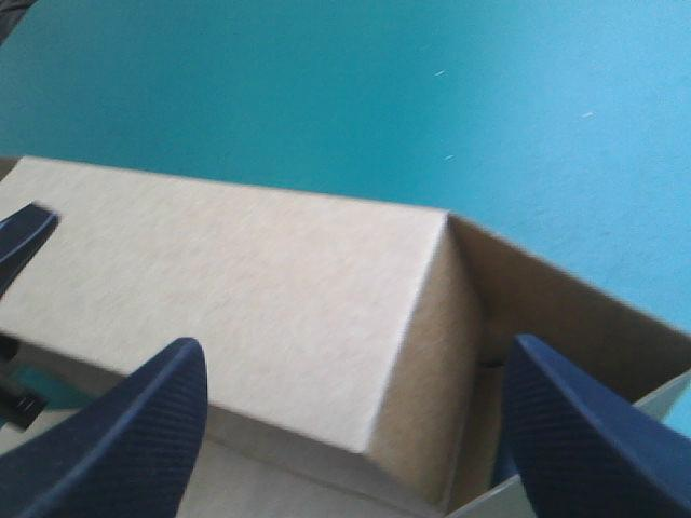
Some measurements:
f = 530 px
- Could you tell me how far apart point (213, 54) and point (486, 94) really are?
- 32.1 centimetres
- Which of these is closer to the viewer: point (213, 54) or point (486, 94)?
- Point (486, 94)
- distance point (514, 107) and point (422, 65)
- 10.5 centimetres
- Point (422, 65) is how far from the camera?
- 51.8 centimetres
- What's the distance to point (266, 54) from the camera position?
- 59.1 centimetres
- So how far is point (266, 54) from point (379, 90)?
- 15.3 centimetres
